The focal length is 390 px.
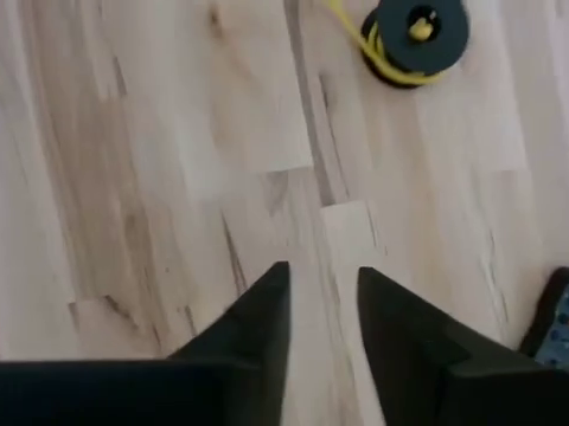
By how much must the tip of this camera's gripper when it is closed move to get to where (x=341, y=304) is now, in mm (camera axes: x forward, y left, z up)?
(170, -30, -48)

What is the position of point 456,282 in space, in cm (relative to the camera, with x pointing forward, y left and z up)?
(29.6, -13.4, -5.4)

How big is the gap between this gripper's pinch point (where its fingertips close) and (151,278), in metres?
0.18

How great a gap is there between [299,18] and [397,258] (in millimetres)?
190

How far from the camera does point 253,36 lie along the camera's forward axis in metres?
0.27

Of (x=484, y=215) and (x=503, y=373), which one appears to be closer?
(x=503, y=373)

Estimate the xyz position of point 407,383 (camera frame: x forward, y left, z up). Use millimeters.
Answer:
(71, -23, -32)

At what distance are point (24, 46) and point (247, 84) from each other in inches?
5.60

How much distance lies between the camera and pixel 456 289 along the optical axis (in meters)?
0.30

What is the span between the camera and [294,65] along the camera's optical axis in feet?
0.90

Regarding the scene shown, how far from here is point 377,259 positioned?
0.28m

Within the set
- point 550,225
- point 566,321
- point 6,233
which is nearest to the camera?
point 6,233

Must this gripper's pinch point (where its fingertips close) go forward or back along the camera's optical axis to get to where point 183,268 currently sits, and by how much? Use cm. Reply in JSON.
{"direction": "forward", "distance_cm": 15.1}

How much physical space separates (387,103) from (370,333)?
0.23m

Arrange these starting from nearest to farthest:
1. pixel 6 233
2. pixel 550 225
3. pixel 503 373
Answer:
pixel 503 373, pixel 6 233, pixel 550 225

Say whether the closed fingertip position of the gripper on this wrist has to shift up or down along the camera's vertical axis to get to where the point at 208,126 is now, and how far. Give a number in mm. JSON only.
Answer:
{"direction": "up", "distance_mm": 79}

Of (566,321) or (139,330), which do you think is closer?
(139,330)

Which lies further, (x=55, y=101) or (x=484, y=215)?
(x=484, y=215)

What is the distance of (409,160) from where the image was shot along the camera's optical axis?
0.29m

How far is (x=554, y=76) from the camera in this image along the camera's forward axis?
1.026ft

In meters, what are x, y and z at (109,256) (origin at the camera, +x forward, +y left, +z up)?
(0.252, 0.114, -0.028)

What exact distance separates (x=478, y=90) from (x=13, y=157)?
1.097ft

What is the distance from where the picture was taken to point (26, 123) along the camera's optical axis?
24.4cm

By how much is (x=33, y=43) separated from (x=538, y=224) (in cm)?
39.1

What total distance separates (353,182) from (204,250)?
4.61 inches

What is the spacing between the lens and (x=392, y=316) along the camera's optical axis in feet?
0.25

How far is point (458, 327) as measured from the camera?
0.231 feet
